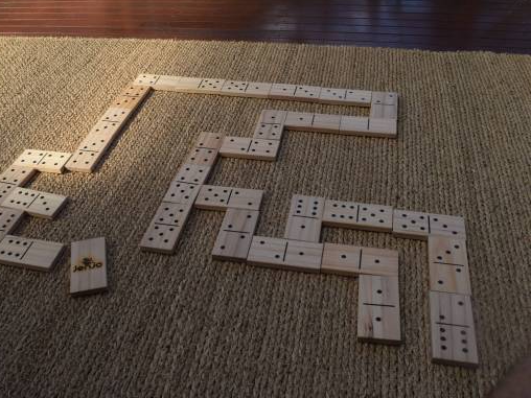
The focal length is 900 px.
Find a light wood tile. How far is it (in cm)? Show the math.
Location: (453, 330)
Edge pixels: (445, 294), (459, 365)
Span in the image = sqrt((459 - 445)^2 + (365 - 294)^2) = 72 px
Actual span ≈ 12.7 cm
Depth = focal length * actual span / span in the image = 900 * 12.7 / 72 = 158.8 cm
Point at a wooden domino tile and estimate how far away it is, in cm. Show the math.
Location: (359, 260)
Edge pixels: (322, 257), (397, 263)
Span in the image = sqrt((397 - 322)^2 + (263 - 257)^2) = 75 px
Actual span ≈ 14.3 cm
Depth = focal length * actual span / span in the image = 900 * 14.3 / 75 = 171.6 cm
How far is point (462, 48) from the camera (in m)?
2.374
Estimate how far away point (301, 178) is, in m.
1.929
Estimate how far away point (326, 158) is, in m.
1.981
